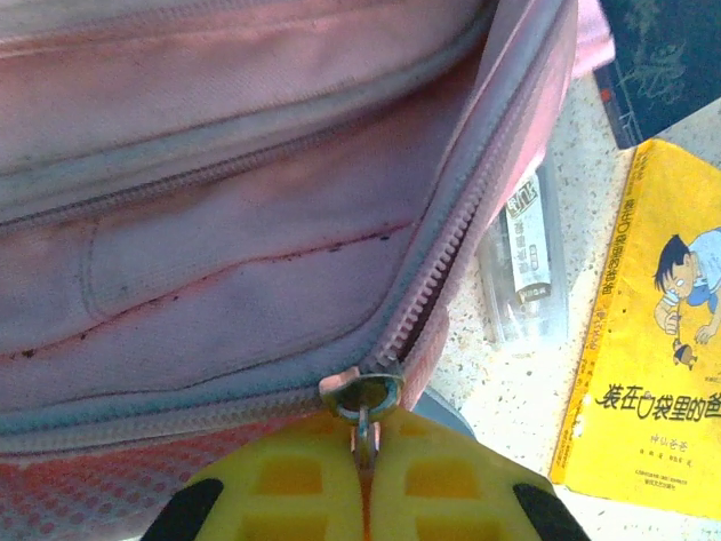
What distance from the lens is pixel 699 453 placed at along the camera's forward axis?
27.9 centimetres

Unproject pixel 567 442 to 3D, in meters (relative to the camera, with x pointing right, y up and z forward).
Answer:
(0.117, -0.097, 0.249)

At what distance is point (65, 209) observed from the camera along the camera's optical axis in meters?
0.13

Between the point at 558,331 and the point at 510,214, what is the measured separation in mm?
69

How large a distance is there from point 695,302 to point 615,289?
0.222 ft

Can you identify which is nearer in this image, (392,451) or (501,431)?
(392,451)

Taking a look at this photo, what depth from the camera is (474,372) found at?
0.758 ft

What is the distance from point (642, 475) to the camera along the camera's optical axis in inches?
10.35

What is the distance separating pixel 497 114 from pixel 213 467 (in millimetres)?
94

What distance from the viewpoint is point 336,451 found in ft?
0.24

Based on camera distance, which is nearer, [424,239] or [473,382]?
[424,239]

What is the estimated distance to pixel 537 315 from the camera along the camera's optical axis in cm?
22.3

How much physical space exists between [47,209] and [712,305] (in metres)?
0.35

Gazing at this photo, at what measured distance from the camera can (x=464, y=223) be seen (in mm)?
94

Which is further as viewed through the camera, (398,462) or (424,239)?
(424,239)

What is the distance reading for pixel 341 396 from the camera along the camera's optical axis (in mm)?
78

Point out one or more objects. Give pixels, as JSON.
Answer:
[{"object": "student bag", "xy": [223, 260]}]

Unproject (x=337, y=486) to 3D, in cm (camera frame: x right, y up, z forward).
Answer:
(-0.3, -3.0, 6.3)
